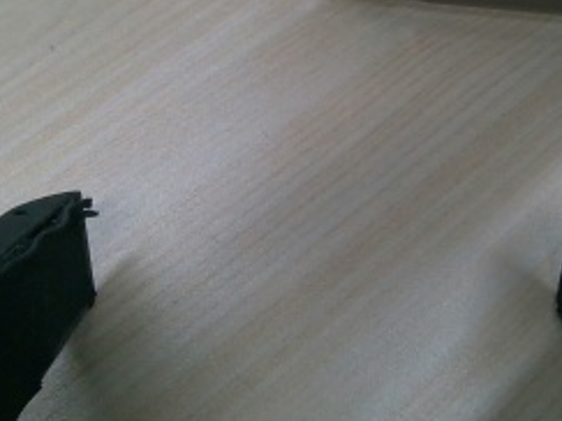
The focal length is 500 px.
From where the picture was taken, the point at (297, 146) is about 115 mm away.
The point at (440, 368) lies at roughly 97 mm from the camera.
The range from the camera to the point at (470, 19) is 129 mm.
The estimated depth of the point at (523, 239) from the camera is 107 mm.
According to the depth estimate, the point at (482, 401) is 94 mm from the camera.
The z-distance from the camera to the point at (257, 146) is 116 mm.
